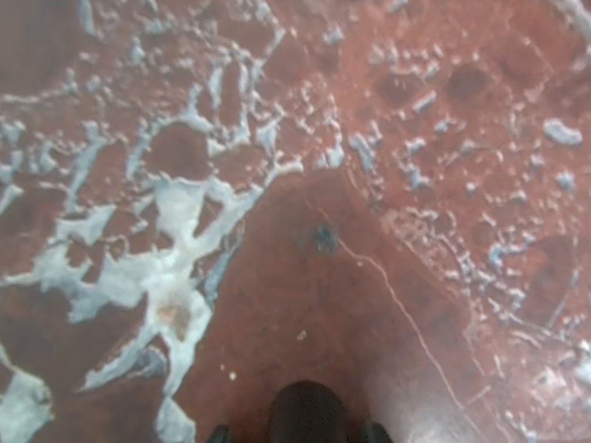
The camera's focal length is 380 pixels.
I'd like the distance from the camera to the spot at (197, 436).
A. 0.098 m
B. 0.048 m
A.
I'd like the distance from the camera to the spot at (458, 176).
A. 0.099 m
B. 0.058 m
A.
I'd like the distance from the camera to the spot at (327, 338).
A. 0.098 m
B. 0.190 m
A.
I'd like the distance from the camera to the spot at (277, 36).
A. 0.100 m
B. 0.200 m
A.
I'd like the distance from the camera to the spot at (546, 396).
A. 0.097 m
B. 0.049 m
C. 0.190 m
A.
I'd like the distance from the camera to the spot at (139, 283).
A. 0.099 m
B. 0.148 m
A.
